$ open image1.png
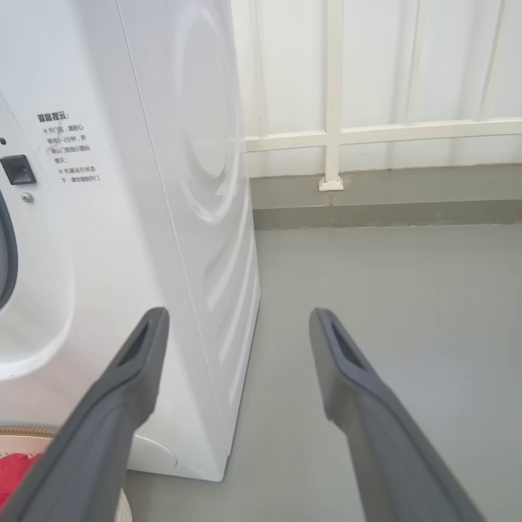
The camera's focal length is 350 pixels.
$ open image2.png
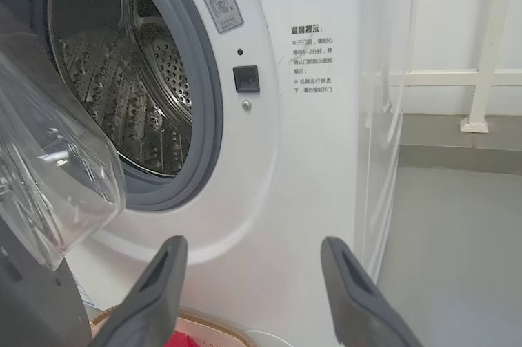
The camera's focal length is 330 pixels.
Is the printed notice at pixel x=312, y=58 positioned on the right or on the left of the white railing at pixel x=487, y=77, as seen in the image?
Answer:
Left
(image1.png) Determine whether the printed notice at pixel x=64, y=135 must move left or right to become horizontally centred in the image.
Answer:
Right
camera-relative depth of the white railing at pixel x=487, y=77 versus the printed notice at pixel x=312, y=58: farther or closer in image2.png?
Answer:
Farther
